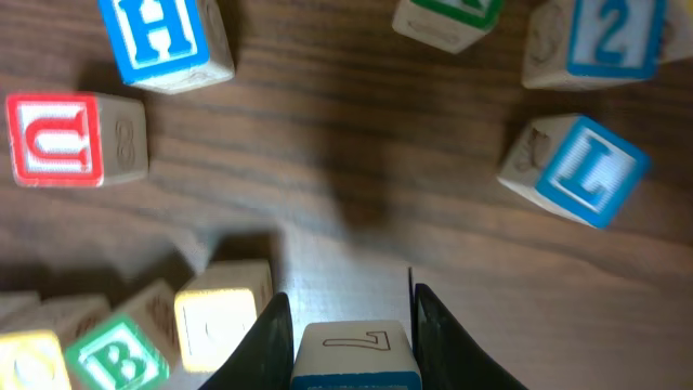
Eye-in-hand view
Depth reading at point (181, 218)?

approx. 15.2 centimetres

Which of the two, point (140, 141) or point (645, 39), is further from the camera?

point (140, 141)

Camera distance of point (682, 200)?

approx. 15.4 centimetres

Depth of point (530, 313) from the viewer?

approx. 16.1 centimetres

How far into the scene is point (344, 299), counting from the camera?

approx. 15.9 centimetres

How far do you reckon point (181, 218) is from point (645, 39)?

approx. 18.4 centimetres

